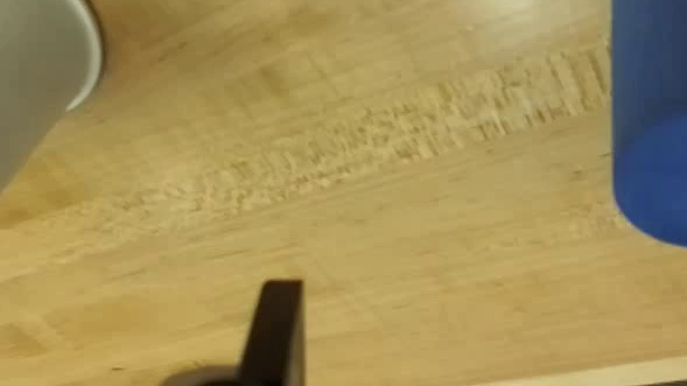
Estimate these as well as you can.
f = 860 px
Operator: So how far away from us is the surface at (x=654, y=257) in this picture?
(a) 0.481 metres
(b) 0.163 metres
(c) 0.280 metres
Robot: (c) 0.280 metres
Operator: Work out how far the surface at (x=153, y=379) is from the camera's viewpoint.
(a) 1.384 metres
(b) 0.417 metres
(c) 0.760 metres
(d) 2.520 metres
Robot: (b) 0.417 metres
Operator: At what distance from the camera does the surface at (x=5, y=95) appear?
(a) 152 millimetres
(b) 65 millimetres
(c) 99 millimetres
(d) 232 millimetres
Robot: (d) 232 millimetres
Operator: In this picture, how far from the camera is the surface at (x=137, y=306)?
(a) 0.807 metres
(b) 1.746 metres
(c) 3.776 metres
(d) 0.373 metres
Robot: (d) 0.373 metres
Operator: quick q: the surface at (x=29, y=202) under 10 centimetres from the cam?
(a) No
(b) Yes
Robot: (a) No
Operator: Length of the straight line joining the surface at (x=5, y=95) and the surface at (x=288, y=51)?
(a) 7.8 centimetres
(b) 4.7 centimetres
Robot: (a) 7.8 centimetres
